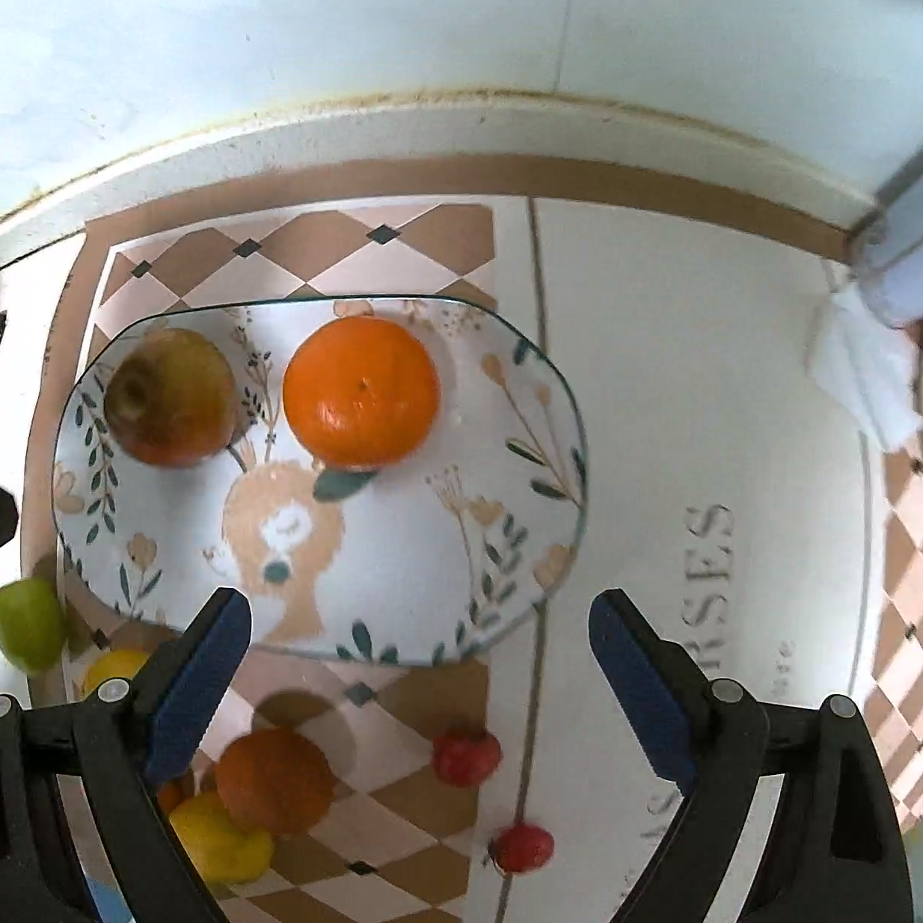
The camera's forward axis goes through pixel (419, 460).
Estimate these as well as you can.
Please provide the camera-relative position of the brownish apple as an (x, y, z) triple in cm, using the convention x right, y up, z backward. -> (-9.9, 2.8, -16.7)
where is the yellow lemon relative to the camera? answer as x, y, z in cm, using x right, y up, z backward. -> (-9.7, -18.2, -15.5)
